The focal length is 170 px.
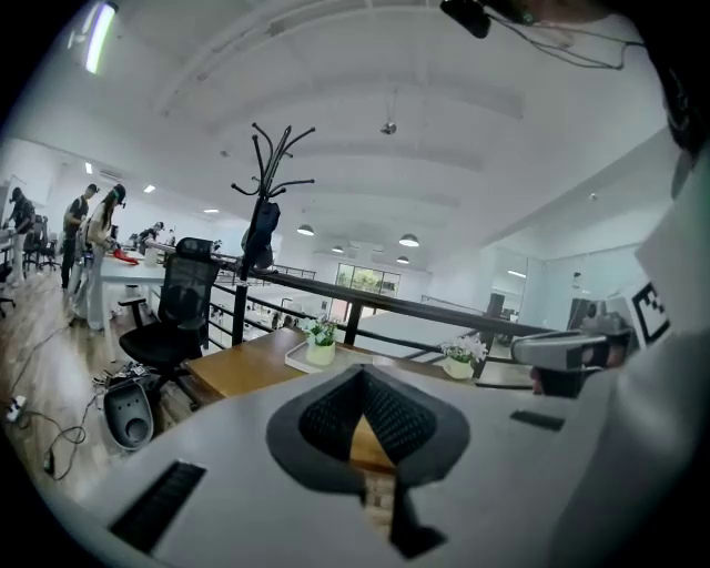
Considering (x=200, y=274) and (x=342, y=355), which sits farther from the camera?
(x=200, y=274)

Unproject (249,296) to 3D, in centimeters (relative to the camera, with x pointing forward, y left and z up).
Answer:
(113.9, 81.5, -9.9)

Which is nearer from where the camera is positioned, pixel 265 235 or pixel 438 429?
pixel 438 429

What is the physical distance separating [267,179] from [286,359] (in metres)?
0.73

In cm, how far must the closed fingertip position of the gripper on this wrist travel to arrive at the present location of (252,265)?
68.8

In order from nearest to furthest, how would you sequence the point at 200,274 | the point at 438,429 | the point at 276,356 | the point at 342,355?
1. the point at 438,429
2. the point at 276,356
3. the point at 342,355
4. the point at 200,274

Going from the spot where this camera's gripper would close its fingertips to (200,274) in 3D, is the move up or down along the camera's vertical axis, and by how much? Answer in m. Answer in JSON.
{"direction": "up", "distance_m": 0.125}

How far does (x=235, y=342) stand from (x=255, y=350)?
0.439 ft

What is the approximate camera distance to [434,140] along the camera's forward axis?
2.15m

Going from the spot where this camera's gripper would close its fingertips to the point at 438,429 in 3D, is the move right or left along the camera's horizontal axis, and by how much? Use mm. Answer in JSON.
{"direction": "right", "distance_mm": 20}

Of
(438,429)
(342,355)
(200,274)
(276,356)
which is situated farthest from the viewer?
(200,274)

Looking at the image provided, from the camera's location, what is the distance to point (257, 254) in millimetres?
603

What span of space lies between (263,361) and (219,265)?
100.6cm

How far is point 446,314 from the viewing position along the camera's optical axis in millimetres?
834

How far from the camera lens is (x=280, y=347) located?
2.137 ft

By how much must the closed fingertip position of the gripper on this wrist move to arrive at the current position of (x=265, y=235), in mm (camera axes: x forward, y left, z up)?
(474, 358, 237)

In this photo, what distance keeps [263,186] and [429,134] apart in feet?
9.67

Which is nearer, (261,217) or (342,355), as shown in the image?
(261,217)

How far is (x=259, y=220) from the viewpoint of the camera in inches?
22.44

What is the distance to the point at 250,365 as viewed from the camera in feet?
1.54

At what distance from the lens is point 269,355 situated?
0.57 meters

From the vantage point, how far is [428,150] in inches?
94.68

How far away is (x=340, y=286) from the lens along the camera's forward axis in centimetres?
97.4

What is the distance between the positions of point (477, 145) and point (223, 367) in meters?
3.79

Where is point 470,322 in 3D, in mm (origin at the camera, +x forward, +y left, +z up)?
(796, -617, -210)

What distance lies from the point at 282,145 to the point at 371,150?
3.00m

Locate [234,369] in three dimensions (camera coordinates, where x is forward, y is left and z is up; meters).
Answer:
(0.419, 0.380, -0.269)
